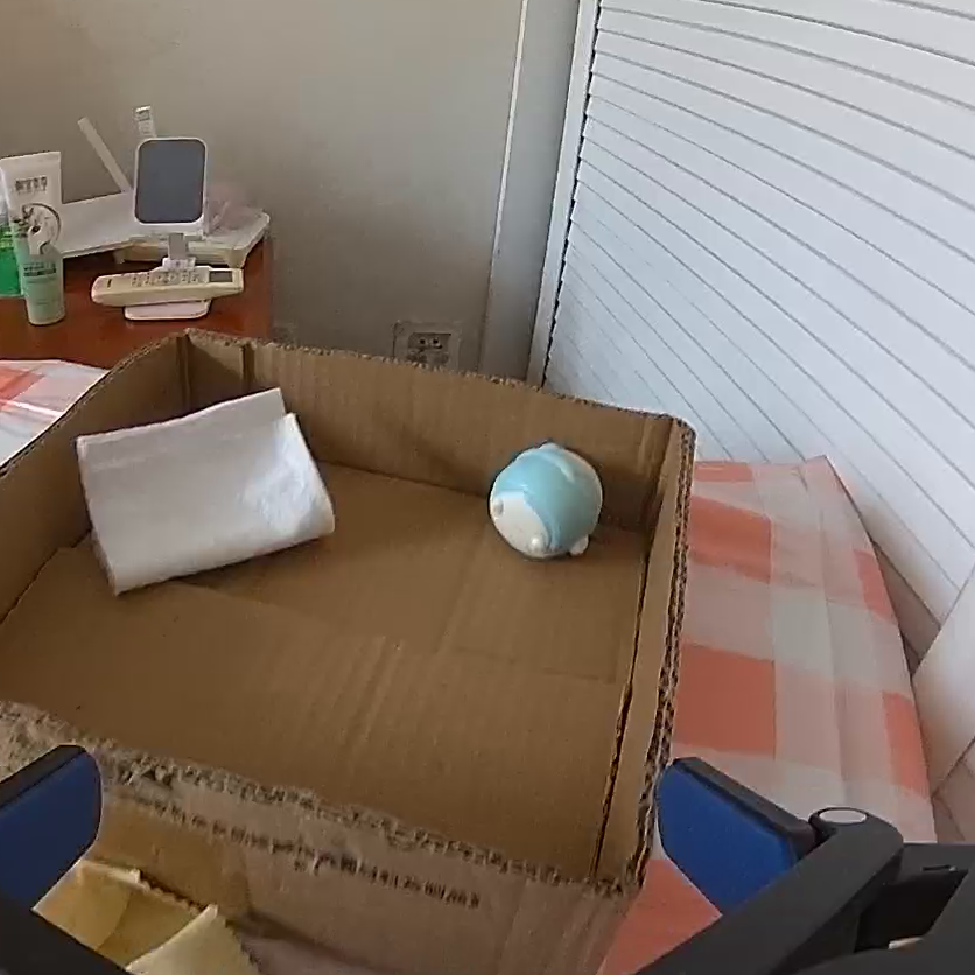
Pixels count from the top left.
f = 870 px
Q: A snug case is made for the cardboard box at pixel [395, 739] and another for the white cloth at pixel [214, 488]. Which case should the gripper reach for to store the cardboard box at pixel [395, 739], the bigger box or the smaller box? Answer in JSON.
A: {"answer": "the bigger box"}
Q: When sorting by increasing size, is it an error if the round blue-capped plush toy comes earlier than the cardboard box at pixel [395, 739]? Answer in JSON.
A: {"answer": "no"}
